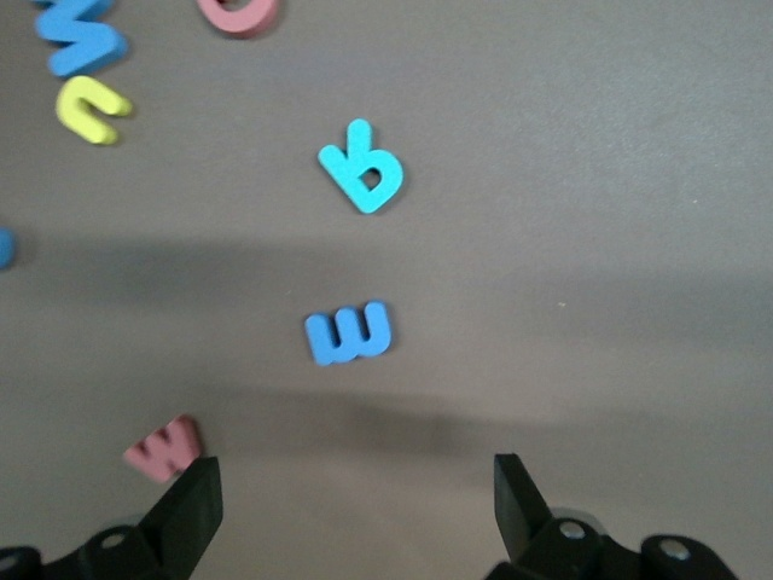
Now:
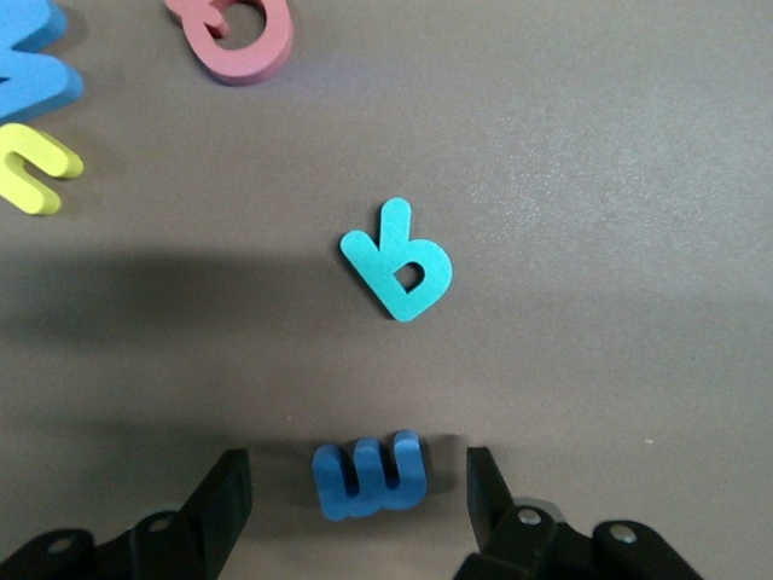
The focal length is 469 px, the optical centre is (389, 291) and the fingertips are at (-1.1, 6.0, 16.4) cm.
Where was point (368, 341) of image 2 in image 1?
[344, 229]
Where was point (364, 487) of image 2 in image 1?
[345, 340]
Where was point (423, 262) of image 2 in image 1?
[380, 167]
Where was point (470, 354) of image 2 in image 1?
[420, 238]
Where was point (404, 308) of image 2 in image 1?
[367, 203]
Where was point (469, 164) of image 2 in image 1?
[415, 91]
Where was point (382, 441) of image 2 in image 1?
[358, 307]
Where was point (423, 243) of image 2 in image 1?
[380, 153]
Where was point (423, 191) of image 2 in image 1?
[381, 113]
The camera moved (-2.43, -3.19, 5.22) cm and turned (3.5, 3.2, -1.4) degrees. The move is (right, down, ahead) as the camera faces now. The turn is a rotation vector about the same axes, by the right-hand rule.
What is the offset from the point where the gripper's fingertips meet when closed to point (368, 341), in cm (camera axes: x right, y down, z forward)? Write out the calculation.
In image 1: (344, 229)
Lens distortion: small
Corrected for the turn = (344, 229) rotated by (-3.5, -3.2, 1.4) degrees = (319, 256)
Parallax in y = 256 - 341 = -85 px
Pixels from centre = 256 - 291 = -35 px
Depth = (focal length × move down - pixels from centre × move ahead) / parallax = (469 × (-3.19) - (-35) × 5.22) / (-85) = (-1496.11 - (-182.7)) / (-85) = -1313.41 / (-85) = 15.5 cm
Right of the camera = (x - centre x) × depth / focal length = (368 - 389) × 15.5 / 469 = -0.7 cm
Down from the camera = (y - centre y) × depth / focal length = (341 - 291) × 15.5 / 469 = 1.7 cm
Offset = (right, down, depth) - fingertips = (-0.7, 1.7, 15.5) - (-1.1, 6.0, 16.4) = (0.4, -4.3, -0.9) cm
Is that point where the fingertips would close? no
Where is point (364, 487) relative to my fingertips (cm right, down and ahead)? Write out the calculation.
In image 1: (345, 340)
Lens distortion: small
Corrected for the turn = (345, 340) rotated by (-3.5, -3.2, 1.4) degrees = (316, 368)
Parallax in y = 368 - 487 = -119 px
Pixels from centre = 368 - 291 = 77 px
Depth = (focal length × move down - pixels from centre × move ahead) / parallax = (469 × (-3.19) - 77 × 5.22) / (-119) = (-1496.11 - 401.94) / (-119) = -1898.05 / (-119) = 15.9 cm
Right of the camera = (x - centre x) × depth / focal length = (364 - 389) × 15.9 / 469 = -0.8 cm
Down from the camera = (y - centre y) × depth / focal length = (487 - 291) × 15.9 / 469 = 6.6 cm
Offset = (right, down, depth) - fingertips = (-0.8, 6.6, 15.9) - (-1.1, 6.0, 16.4) = (0.3, 0.6, -0.5) cm
Is that point where the fingertips would close? yes
